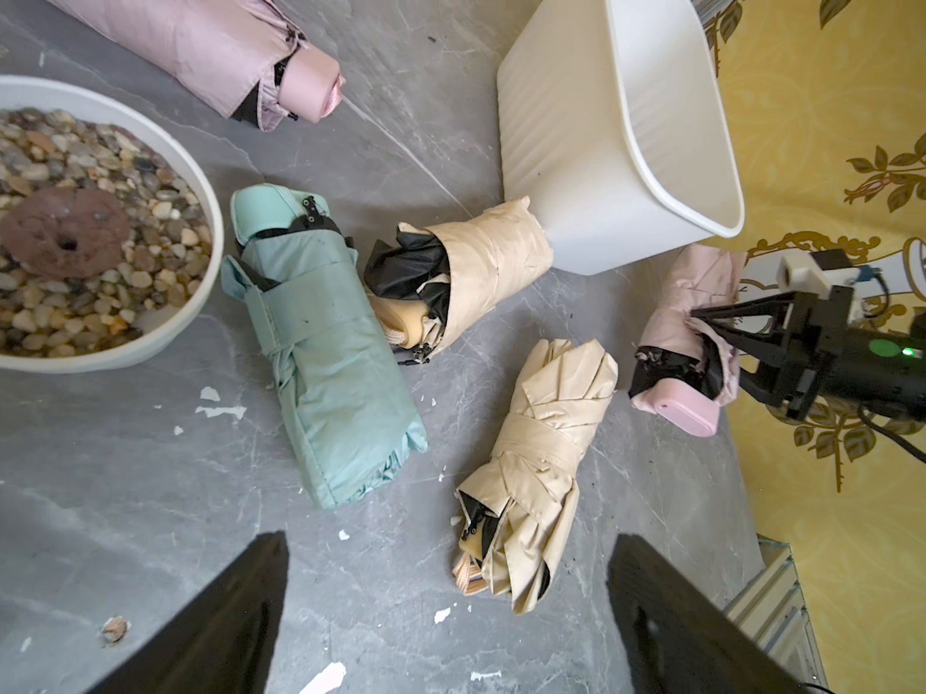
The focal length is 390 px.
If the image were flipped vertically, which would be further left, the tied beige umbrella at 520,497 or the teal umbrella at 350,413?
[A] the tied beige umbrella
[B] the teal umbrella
B
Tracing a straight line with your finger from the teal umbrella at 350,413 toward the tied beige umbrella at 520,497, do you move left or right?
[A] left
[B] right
B
